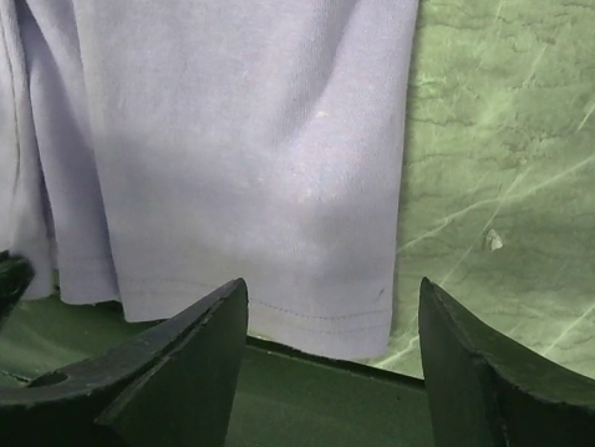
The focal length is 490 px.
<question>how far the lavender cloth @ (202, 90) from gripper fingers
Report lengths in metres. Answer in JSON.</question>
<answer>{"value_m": 0.093}</answer>
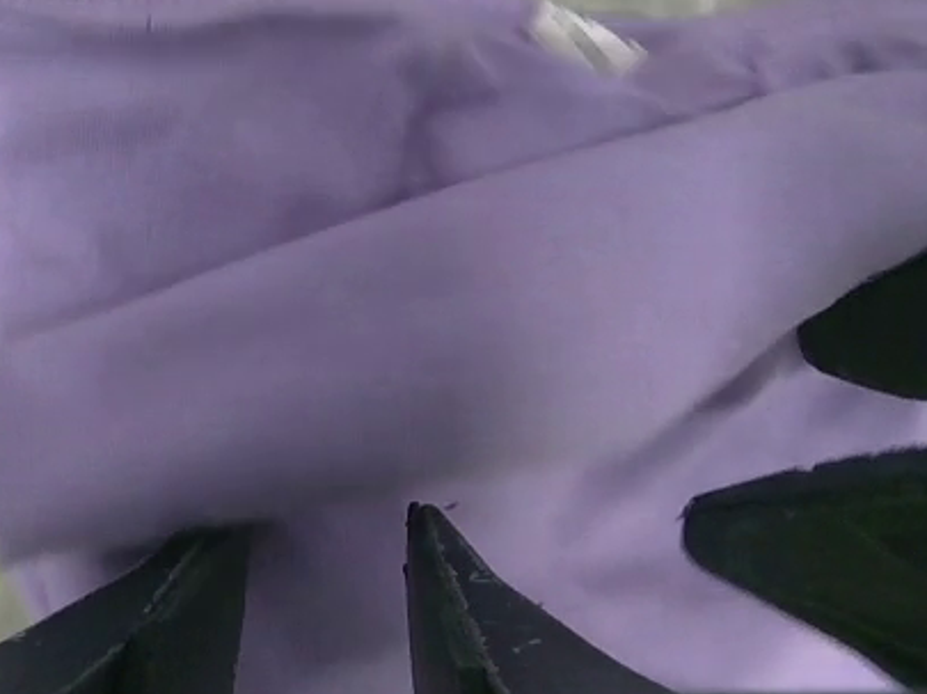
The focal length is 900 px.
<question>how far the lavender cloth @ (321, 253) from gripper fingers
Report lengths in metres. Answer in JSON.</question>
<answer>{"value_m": 0.045}</answer>
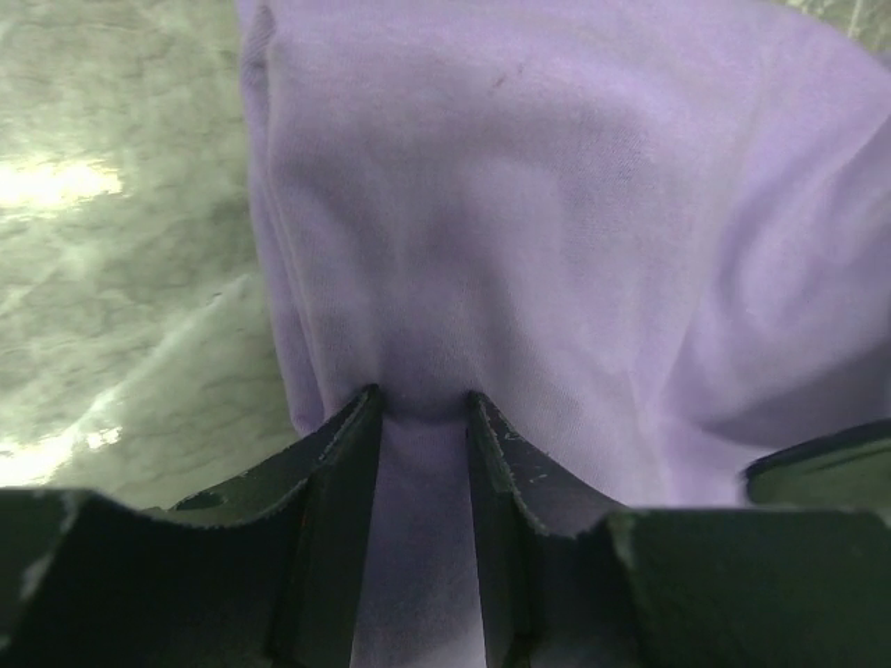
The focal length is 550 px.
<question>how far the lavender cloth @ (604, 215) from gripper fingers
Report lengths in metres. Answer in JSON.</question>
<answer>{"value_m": 0.083}</answer>
